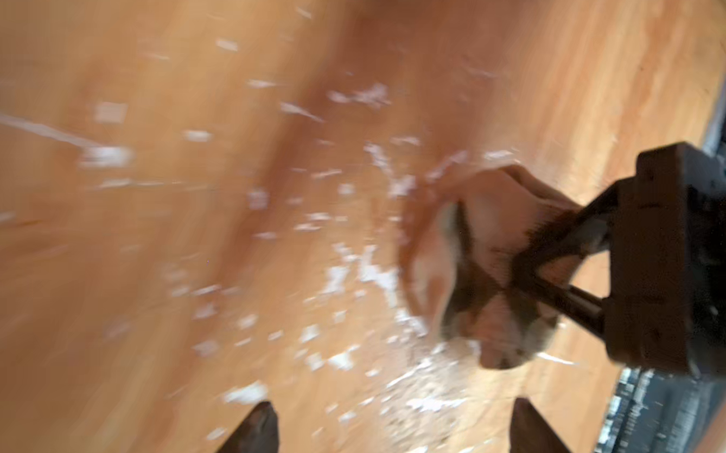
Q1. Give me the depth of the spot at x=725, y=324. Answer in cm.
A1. 10.5cm

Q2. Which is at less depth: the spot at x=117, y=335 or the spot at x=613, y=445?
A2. the spot at x=117, y=335

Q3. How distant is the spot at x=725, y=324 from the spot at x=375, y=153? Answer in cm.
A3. 17.0cm

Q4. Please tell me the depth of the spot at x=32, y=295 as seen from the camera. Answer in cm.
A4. 19.6cm

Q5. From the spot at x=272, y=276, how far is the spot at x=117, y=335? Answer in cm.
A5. 8.2cm

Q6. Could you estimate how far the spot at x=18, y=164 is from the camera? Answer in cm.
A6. 19.5cm

